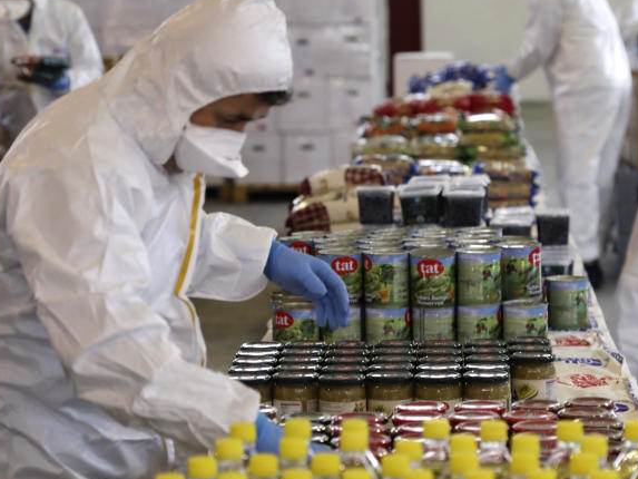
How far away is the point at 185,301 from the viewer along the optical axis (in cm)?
256

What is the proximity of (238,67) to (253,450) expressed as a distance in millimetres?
683

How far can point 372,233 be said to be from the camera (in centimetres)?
355

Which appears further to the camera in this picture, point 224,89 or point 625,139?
point 625,139

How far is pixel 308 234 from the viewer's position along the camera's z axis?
347 cm

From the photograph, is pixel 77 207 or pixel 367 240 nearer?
pixel 77 207

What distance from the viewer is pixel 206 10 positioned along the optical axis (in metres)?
2.33

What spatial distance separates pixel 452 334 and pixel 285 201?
8274 mm

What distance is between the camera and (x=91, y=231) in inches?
83.6

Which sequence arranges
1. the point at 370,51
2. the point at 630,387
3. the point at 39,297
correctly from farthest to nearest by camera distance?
the point at 370,51 > the point at 630,387 > the point at 39,297

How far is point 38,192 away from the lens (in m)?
2.20

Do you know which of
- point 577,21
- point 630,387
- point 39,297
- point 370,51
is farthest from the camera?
point 370,51

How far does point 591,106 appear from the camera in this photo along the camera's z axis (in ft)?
25.9

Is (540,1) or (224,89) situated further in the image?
(540,1)

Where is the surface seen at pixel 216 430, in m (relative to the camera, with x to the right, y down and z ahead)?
(-0.16, 0.31, 2.03)

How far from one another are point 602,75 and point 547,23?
1.64 ft

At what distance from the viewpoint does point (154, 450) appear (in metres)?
2.56

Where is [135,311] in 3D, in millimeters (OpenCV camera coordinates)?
(-300, 117, 2077)

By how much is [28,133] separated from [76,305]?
1.51 ft

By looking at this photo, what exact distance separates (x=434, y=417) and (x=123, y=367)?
1.96ft

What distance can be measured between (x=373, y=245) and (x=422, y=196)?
611 mm

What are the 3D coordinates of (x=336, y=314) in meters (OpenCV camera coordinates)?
(0.04, 0.18, 2.98)

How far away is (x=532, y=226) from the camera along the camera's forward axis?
3.94 metres
